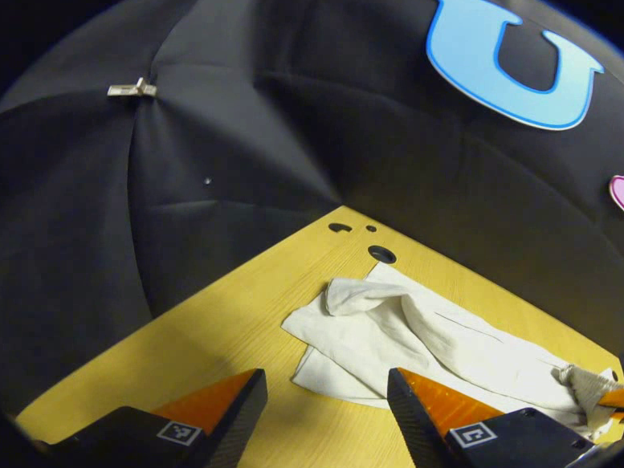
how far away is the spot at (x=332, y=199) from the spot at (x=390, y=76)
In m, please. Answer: 0.323 m.
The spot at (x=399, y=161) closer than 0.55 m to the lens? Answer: Yes.
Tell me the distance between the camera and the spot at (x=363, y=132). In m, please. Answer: 0.434 m.
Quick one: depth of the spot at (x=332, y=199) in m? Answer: 0.567 m.
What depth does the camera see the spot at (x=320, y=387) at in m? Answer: 0.203 m.
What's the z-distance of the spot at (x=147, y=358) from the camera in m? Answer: 0.180 m.
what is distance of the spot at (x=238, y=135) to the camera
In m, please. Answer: 0.480 m.
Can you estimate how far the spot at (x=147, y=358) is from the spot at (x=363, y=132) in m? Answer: 0.495 m.
